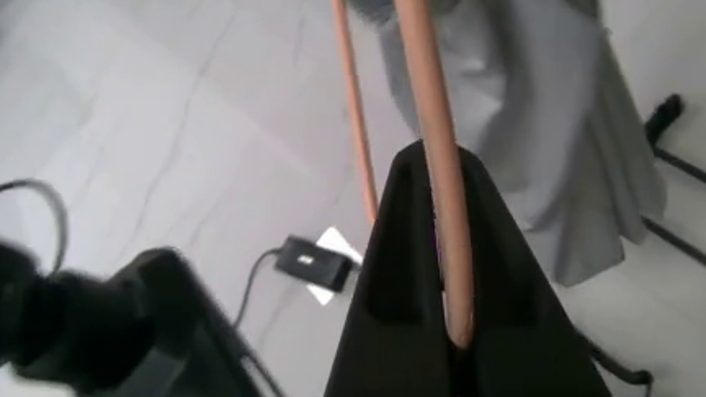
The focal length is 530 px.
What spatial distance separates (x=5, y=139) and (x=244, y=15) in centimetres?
153.6

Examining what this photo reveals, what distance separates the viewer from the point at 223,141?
6.041 feet

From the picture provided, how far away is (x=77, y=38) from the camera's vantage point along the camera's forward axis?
2.81 metres

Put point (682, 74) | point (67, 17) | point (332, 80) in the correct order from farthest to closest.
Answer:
1. point (67, 17)
2. point (332, 80)
3. point (682, 74)

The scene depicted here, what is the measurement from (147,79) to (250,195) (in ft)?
3.14

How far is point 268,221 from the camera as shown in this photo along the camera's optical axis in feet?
5.19

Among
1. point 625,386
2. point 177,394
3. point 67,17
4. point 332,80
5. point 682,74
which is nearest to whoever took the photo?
point 177,394

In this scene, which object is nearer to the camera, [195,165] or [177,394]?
[177,394]

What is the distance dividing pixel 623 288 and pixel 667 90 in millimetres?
457

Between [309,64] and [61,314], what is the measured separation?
1.46 m

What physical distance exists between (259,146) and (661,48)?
1.18 meters

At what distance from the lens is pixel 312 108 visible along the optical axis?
167.4cm

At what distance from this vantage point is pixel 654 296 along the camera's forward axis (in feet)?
3.23

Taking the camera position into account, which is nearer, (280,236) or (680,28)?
(680,28)

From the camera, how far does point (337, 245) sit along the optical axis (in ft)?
4.64

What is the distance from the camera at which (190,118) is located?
78.55 inches

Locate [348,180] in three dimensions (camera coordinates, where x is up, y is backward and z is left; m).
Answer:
(0.051, -1.486, 0.011)

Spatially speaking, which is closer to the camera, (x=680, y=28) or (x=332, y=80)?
(x=680, y=28)

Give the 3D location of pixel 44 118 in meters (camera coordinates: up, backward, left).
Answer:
(0.389, -2.630, 1.482)

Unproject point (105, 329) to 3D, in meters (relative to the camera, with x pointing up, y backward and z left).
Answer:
(-0.100, -0.426, 0.190)

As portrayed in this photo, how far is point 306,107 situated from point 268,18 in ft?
1.70

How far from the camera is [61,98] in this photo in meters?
2.62

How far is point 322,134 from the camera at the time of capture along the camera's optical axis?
1603 millimetres
